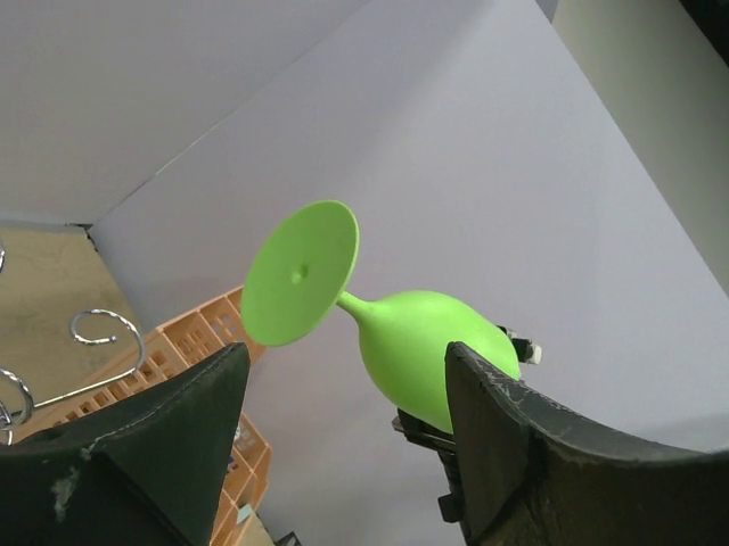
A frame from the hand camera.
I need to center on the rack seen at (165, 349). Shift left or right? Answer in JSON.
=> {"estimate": "left"}
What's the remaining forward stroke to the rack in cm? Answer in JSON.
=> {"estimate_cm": 16.3}
